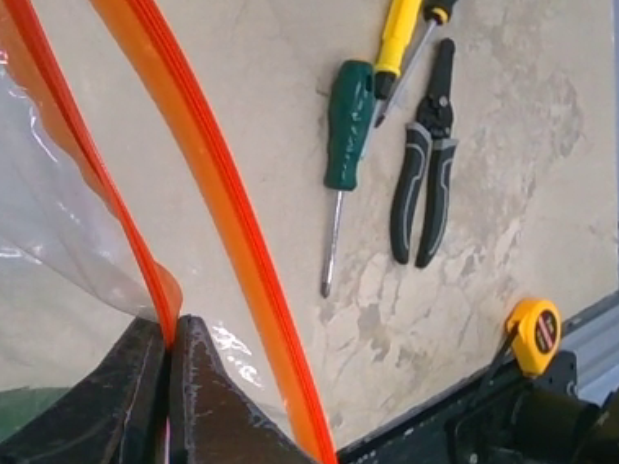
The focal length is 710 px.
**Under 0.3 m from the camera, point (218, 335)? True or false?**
False.

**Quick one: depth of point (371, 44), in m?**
0.507 m.

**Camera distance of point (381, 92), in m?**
0.498 m.

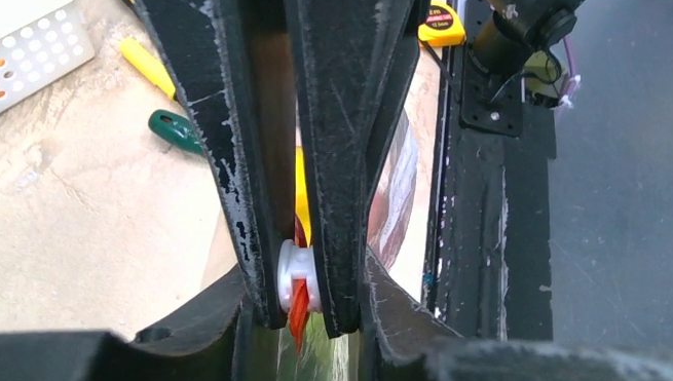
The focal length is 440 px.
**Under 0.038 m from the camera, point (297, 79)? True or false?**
False.

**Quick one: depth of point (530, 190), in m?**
0.455 m.

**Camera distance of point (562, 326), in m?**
0.406 m.

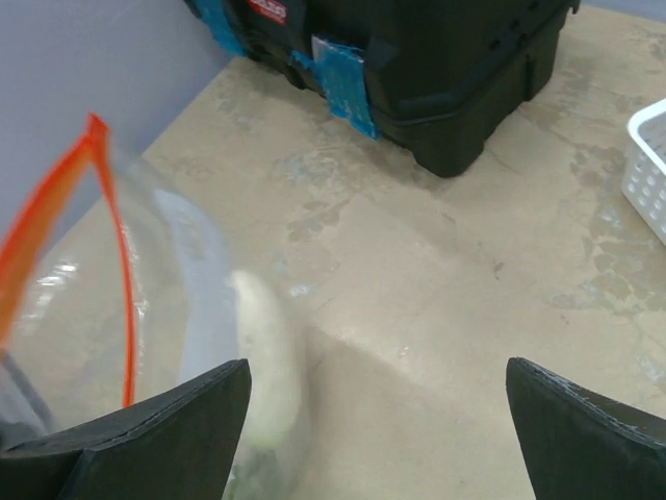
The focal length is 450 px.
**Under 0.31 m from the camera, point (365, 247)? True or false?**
False.

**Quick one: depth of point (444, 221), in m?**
0.430 m.

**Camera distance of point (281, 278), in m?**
0.465 m.

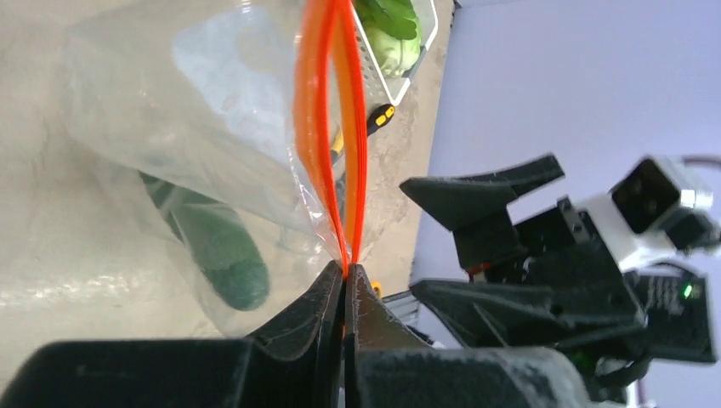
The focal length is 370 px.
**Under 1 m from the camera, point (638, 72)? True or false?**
True.

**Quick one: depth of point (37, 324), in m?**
0.290 m.

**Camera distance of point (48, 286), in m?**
0.292 m.

